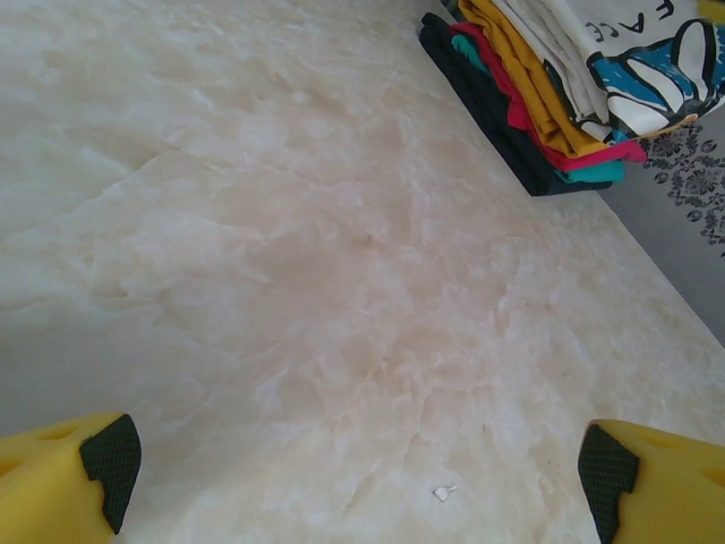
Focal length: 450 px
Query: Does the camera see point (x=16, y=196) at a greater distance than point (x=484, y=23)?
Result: no
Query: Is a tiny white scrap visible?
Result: yes
